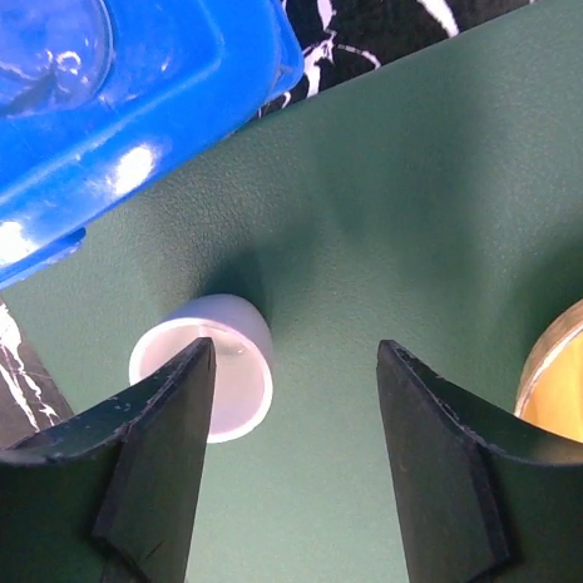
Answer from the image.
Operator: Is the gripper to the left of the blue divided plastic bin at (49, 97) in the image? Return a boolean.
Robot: False
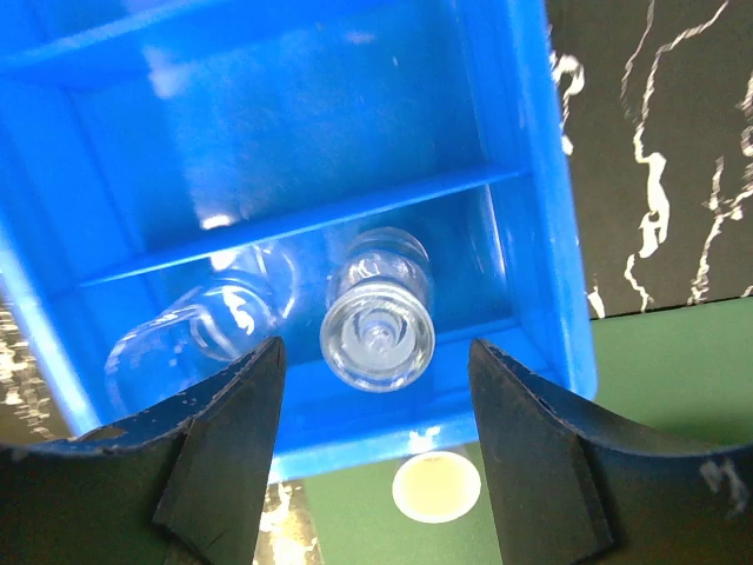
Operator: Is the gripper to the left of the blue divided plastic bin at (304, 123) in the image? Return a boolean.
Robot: False
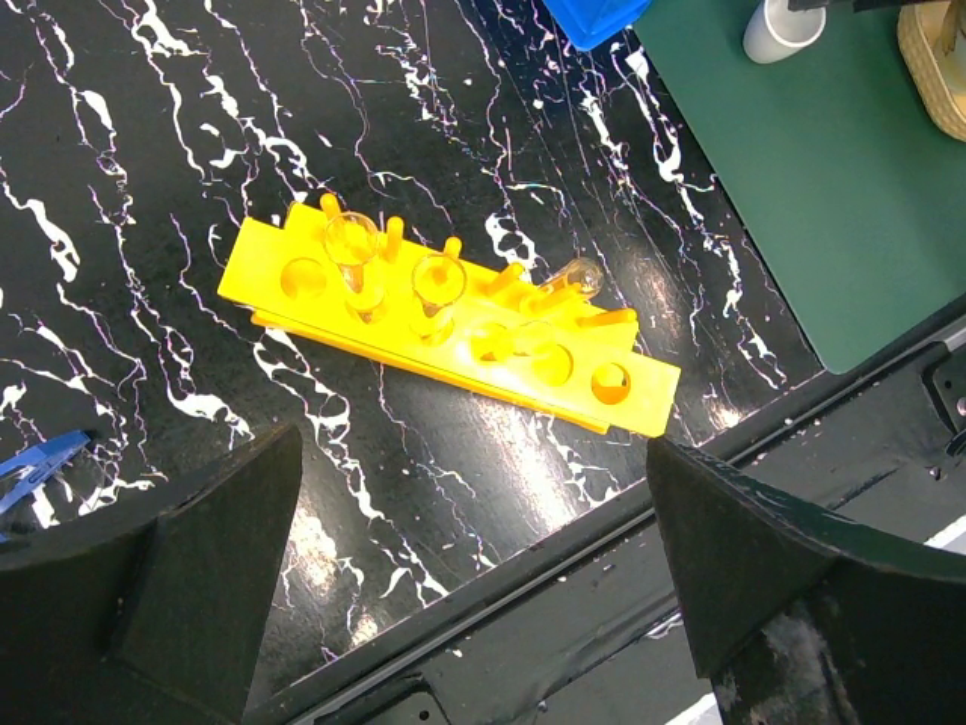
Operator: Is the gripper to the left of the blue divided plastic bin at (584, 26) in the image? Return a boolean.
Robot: True
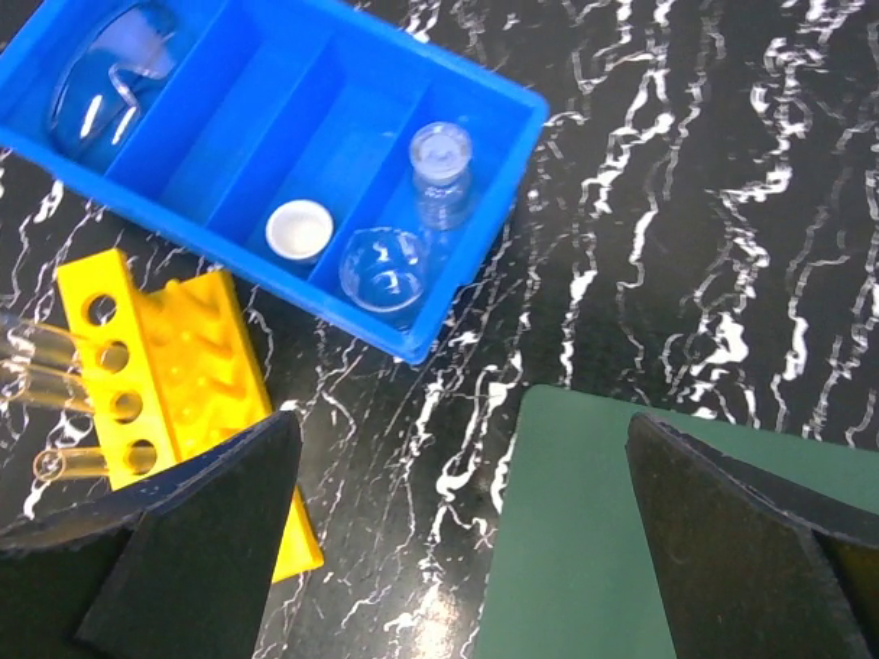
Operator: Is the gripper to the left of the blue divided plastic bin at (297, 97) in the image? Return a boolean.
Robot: False
